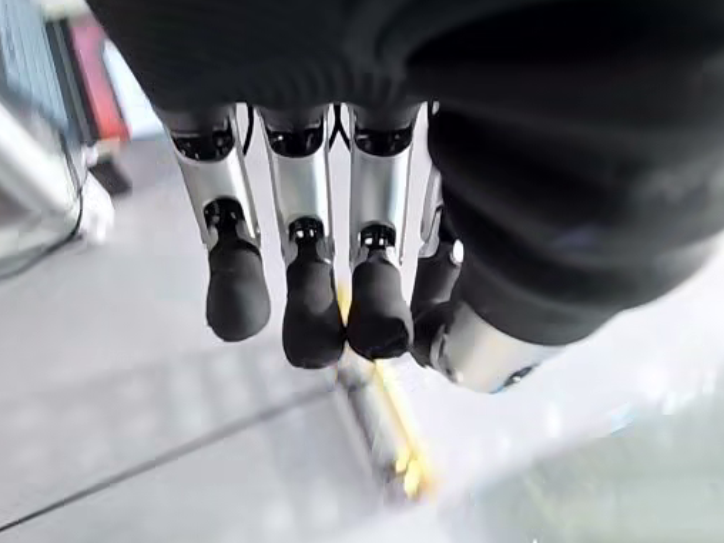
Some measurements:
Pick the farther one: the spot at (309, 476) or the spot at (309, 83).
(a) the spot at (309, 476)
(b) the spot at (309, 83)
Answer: (a)
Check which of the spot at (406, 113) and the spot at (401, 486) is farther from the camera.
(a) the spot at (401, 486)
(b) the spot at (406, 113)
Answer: (a)
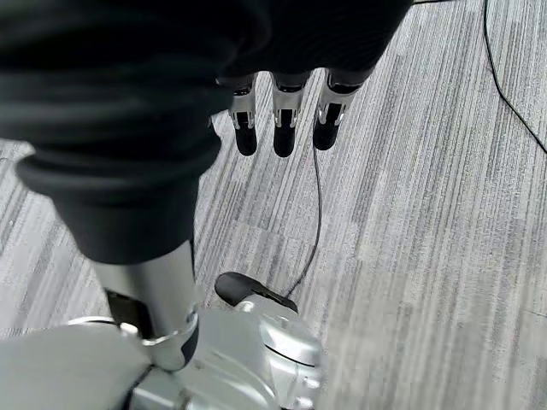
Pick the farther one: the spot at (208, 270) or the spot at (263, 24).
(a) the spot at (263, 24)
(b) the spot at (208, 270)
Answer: (b)
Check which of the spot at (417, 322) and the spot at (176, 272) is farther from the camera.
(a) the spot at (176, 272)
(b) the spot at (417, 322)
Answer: (b)
